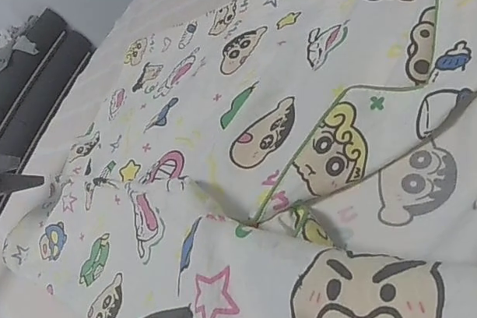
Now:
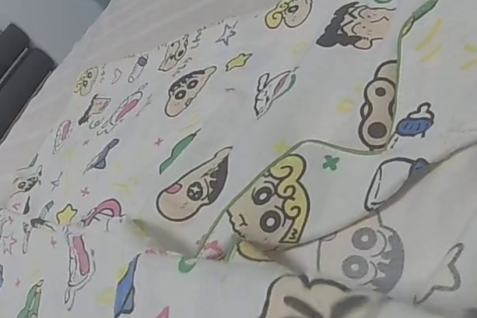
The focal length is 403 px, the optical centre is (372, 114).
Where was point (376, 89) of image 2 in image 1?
[420, 31]
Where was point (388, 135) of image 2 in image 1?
[430, 70]
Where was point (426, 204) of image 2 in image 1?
[473, 126]
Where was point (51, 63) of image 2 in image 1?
[90, 44]
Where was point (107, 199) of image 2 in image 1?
[171, 151]
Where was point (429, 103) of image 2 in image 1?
[465, 40]
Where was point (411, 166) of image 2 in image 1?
[457, 96]
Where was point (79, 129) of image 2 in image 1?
[134, 95]
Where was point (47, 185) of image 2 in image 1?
[106, 147]
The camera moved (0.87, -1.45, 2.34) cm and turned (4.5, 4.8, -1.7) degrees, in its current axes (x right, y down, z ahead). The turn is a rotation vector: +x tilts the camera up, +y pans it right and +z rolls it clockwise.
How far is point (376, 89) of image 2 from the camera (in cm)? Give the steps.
Match in image 1: (420, 31)
Lens distortion: small
With the camera's turn undone = (420, 31) rotated by (-4.5, -4.8, 1.7) degrees = (388, 65)
Disparity in y = 65 - 89 = -24 px
Pixels from centre = 65 - 114 = -49 px
Depth = (focal length * move down - pixels from centre * move ahead) / disparity = (403 * (-1.45) - (-49) * 2.34) / (-24) = (-584.35 - (-114.66)) / (-24) = -469.69 / (-24) = 19.6 cm
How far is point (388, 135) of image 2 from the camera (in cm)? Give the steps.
Match in image 1: (430, 70)
Lens distortion: small
With the camera's turn undone = (430, 70) rotated by (-4.5, -4.8, 1.7) degrees = (396, 103)
Disparity in y = 103 - 135 = -32 px
Pixels from centre = 103 - 114 = -11 px
Depth = (focal length * move down - pixels from centre * move ahead) / disparity = (403 * (-1.45) - (-11) * 2.34) / (-32) = (-584.35 - (-25.74)) / (-32) = -558.61 / (-32) = 17.5 cm
